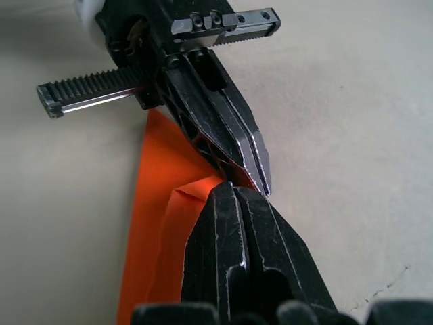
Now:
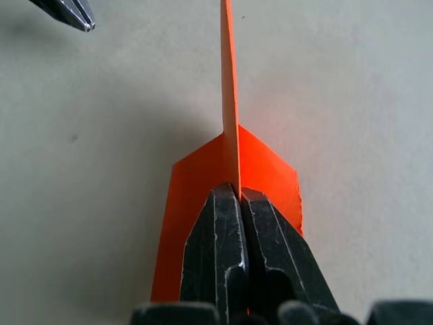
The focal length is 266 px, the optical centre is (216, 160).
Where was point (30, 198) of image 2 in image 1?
[79, 209]
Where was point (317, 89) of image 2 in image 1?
[416, 162]
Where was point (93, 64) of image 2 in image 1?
hidden
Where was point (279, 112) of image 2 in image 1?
[374, 177]
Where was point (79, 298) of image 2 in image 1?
out of view
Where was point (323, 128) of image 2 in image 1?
[428, 204]
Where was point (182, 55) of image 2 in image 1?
[270, 103]
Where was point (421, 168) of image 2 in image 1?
out of view
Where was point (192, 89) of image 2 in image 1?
[278, 136]
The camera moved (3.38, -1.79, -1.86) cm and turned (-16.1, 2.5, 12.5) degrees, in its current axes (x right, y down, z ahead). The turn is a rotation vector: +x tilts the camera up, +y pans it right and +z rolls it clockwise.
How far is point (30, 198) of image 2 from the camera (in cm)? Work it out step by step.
Match in image 1: (79, 209)
Lens distortion: small
Without the rotation = (79, 209) rotated by (16.1, -2.5, -12.5) degrees = (74, 164)
Parallax in x = 74 - 30 = 44 px
Pixels from centre = 74 - 216 = -142 px
Depth = (focal length · move right - pixels from centre · move ahead) / parallax = (266 · 3.38 - (-142) · (-1.86)) / 44 = (899.08 - 264.12) / 44 = 634.96 / 44 = 14.4 cm
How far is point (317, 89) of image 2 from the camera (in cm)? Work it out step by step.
Match in image 1: (416, 162)
Lens distortion: small
Without the rotation = (416, 162) rotated by (16.1, -2.5, -12.5) degrees = (397, 43)
Parallax in x = 397 - 317 = 80 px
Pixels from centre = 397 - 216 = 181 px
Depth = (focal length · move right - pixels from centre · move ahead) / parallax = (266 · 3.38 - 181 · (-1.86)) / 80 = (899.08 - (-336.66)) / 80 = 1235.74 / 80 = 15.4 cm
